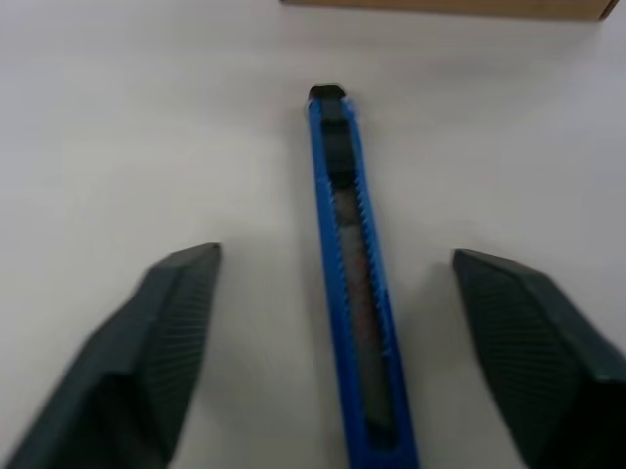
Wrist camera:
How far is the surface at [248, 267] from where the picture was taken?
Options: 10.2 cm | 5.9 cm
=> 10.2 cm
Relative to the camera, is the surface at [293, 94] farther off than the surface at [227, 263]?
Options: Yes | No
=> Yes
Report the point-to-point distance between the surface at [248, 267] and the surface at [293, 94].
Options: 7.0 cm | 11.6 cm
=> 7.0 cm
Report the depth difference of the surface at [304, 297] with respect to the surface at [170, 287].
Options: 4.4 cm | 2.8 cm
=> 2.8 cm
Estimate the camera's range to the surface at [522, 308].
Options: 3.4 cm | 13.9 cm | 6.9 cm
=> 6.9 cm
